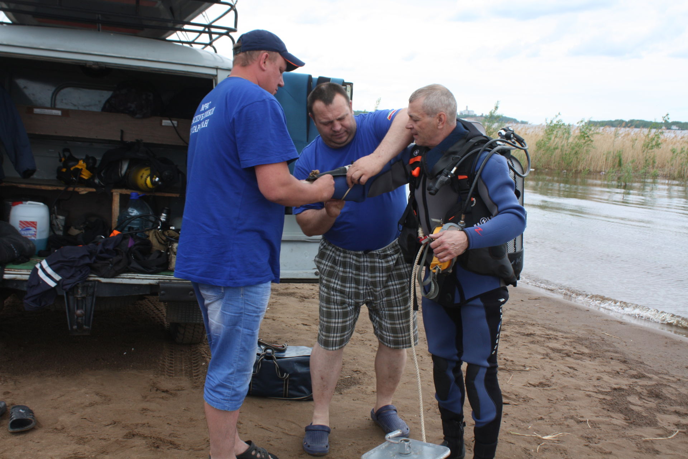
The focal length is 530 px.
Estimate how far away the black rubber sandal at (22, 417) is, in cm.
292.0
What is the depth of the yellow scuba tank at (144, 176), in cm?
493.0
